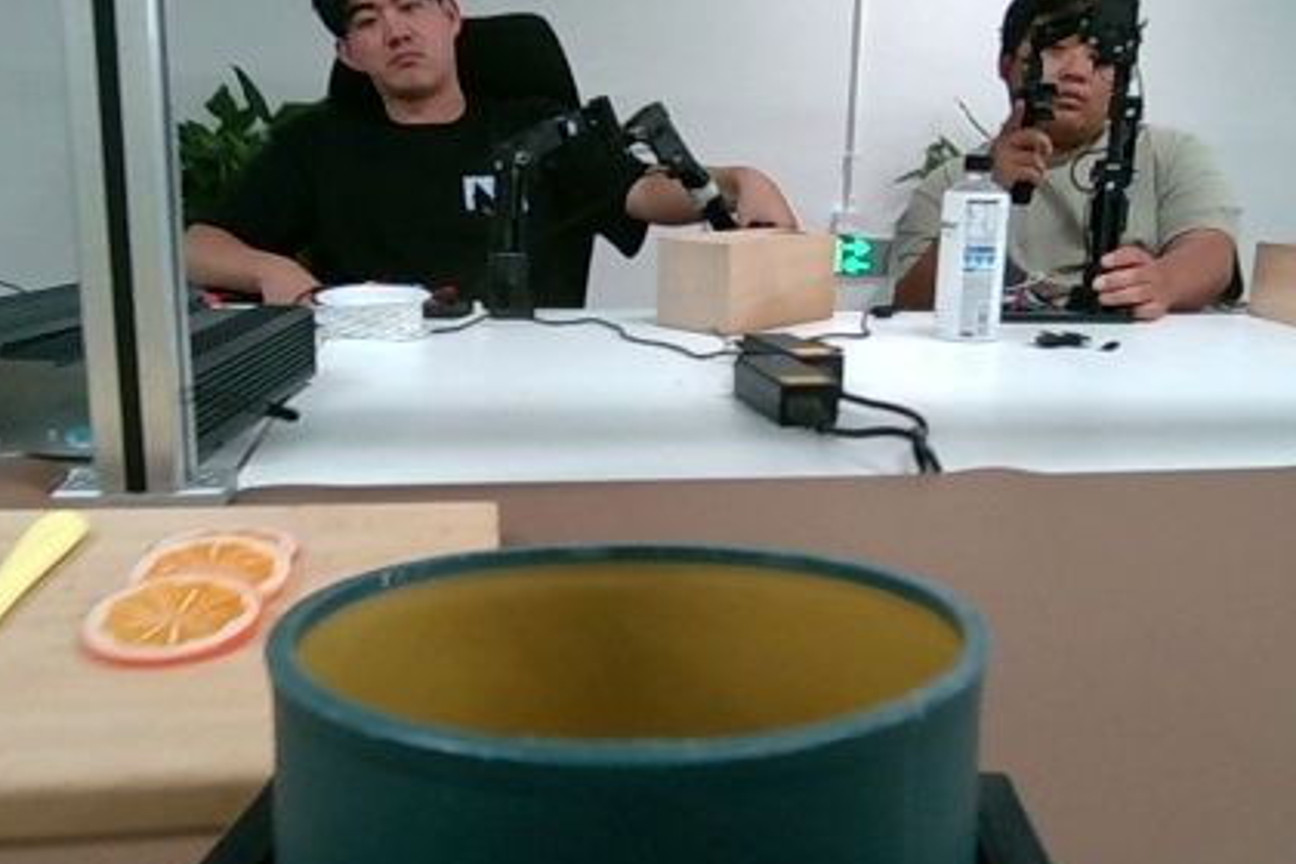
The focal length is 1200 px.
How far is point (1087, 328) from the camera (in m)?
1.33
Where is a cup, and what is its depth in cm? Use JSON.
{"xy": [631, 859], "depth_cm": 9.4}
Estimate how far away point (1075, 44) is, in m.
1.58
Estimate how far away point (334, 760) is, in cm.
10.1
